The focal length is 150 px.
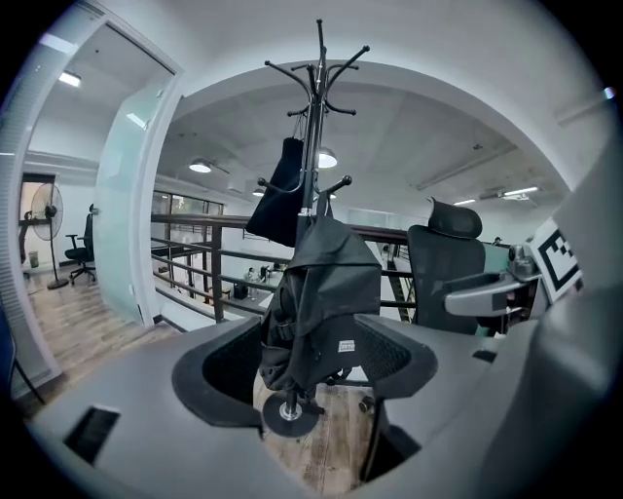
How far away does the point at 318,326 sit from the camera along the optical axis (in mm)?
258

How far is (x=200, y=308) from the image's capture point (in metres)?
1.037

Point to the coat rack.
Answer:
(317, 108)

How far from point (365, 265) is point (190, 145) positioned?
4652 mm

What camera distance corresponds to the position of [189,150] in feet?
8.787

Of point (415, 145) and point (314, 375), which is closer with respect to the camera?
point (314, 375)

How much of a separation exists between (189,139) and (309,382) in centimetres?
469.2

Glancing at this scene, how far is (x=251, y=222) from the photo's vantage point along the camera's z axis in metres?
0.437

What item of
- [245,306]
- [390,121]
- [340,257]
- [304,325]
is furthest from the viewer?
[390,121]

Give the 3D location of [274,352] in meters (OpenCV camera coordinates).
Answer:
(-0.065, 0.195, 0.234)

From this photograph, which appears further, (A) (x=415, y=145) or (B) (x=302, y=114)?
(A) (x=415, y=145)

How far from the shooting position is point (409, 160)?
11.309ft

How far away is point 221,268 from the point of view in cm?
90.6

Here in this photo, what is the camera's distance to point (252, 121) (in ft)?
8.289

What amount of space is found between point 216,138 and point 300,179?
4.331 m

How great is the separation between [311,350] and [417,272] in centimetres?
45.6

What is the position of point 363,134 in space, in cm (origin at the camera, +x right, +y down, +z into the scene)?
(124.7, -265.3, 285.3)

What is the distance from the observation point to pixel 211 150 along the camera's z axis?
315.1cm
